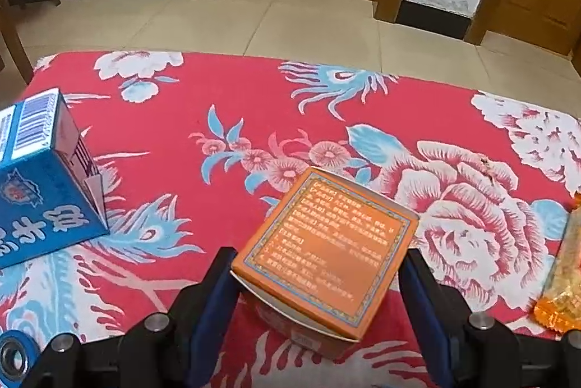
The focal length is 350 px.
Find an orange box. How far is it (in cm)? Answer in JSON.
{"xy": [322, 261], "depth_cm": 9.9}
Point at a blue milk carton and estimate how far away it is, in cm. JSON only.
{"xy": [35, 160], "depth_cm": 9.3}
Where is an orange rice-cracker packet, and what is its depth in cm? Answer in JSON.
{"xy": [574, 300], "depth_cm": 13.2}
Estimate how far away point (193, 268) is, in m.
0.140
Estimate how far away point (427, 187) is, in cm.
18.8
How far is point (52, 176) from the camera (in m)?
0.102
